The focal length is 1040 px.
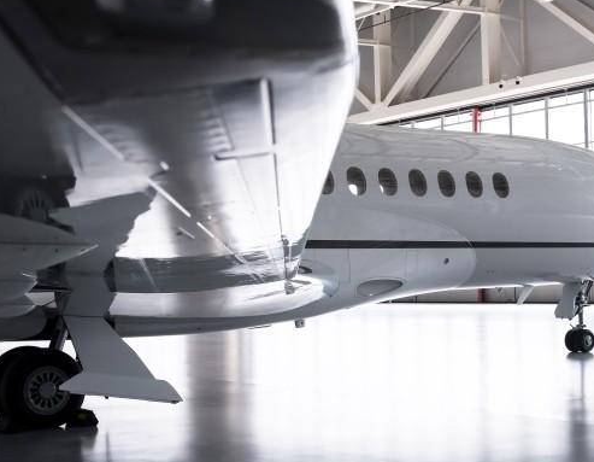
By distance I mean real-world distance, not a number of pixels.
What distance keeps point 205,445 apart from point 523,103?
96.4 ft

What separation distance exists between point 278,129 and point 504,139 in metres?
10.5

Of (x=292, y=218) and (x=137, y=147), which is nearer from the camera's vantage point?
(x=137, y=147)

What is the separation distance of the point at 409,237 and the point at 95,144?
8.06 metres

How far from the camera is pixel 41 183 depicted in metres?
3.22

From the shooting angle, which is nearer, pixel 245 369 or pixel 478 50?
pixel 245 369

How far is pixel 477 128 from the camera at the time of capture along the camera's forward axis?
35551 mm

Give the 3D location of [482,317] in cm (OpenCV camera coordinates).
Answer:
(461, 214, 2615)

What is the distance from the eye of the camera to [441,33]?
34471 mm

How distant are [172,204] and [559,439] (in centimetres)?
458

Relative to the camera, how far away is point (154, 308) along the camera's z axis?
774cm

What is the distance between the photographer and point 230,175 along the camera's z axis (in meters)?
3.10

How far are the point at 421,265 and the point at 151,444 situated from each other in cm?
413

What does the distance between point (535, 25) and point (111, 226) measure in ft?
101

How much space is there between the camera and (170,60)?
6.23 feet

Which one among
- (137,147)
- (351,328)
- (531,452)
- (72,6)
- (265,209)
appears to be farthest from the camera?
(351,328)

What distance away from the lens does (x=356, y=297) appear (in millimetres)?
9872

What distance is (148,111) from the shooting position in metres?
2.29

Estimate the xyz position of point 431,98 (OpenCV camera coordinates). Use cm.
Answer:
(459, -451, 3525)

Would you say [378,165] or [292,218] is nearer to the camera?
[292,218]

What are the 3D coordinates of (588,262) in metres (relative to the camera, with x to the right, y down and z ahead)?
(3.57, 0.38, 12.87)

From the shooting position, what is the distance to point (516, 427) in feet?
26.1

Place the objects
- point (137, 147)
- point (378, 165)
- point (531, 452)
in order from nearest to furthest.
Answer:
point (137, 147) < point (531, 452) < point (378, 165)
